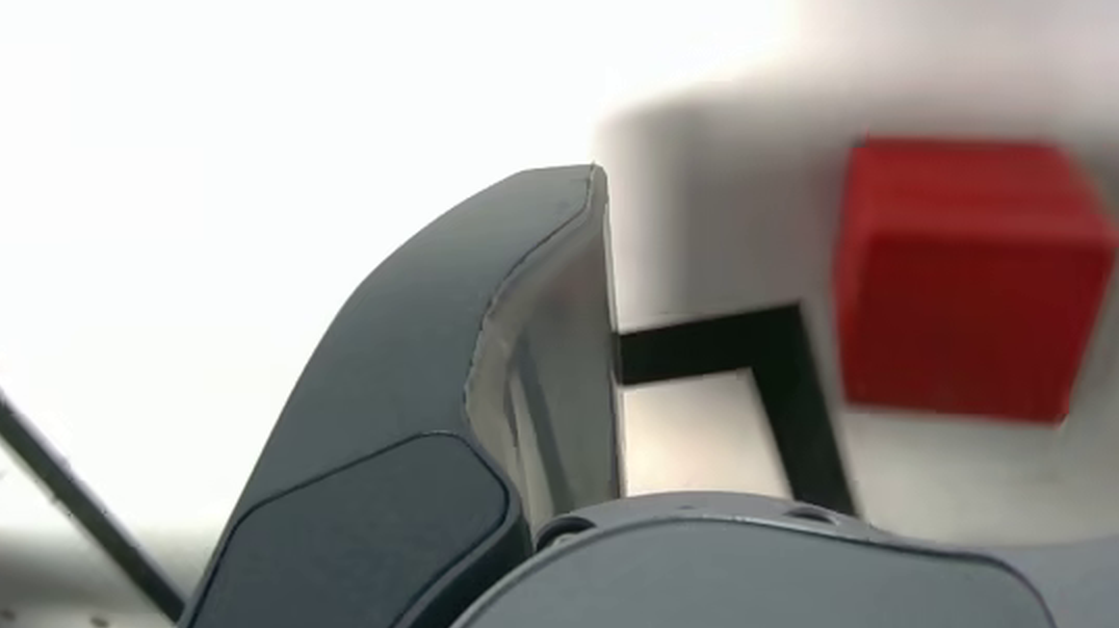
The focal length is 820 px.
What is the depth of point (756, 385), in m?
0.21
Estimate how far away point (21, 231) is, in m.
0.23
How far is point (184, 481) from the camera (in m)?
0.28
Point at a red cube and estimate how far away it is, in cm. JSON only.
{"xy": [974, 252], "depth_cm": 13.6}
